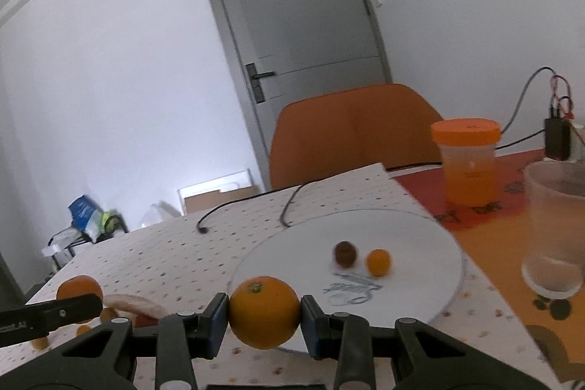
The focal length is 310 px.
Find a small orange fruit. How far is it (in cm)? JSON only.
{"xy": [265, 308], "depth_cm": 11.9}
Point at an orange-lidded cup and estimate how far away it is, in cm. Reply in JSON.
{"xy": [467, 142], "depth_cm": 30.7}
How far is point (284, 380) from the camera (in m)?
0.21
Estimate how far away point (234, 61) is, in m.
1.53
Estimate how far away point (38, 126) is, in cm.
166.7
